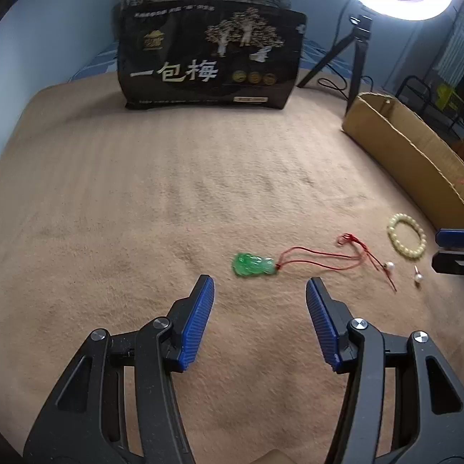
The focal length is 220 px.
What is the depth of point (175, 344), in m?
0.068
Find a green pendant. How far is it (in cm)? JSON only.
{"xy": [253, 265], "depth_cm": 15.7}
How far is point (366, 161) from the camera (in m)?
0.261
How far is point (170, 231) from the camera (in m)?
0.157
